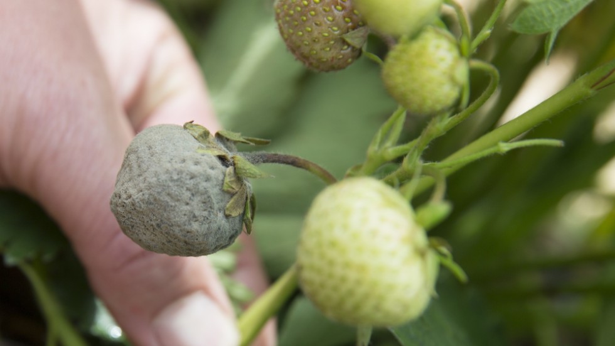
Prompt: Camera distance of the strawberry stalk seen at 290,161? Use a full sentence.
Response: The range from the camera to the strawberry stalk seen at 290,161 is 19.1cm.

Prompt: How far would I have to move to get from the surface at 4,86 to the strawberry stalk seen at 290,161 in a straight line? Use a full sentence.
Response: The vector from the surface at 4,86 to the strawberry stalk seen at 290,161 has a length of 8.0cm.

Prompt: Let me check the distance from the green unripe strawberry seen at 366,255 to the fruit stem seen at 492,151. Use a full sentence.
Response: The straight-line distance between the green unripe strawberry seen at 366,255 and the fruit stem seen at 492,151 is 3.9cm.

